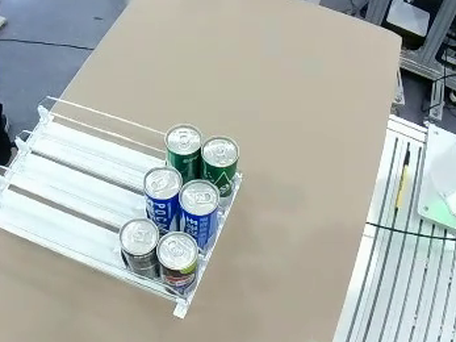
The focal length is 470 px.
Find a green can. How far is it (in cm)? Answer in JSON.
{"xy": [183, 140], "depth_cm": 64.1}
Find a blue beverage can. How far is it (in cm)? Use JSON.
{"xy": [200, 195], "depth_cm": 60.1}
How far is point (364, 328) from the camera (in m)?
0.790
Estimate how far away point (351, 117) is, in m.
0.833
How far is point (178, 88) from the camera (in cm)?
86.2
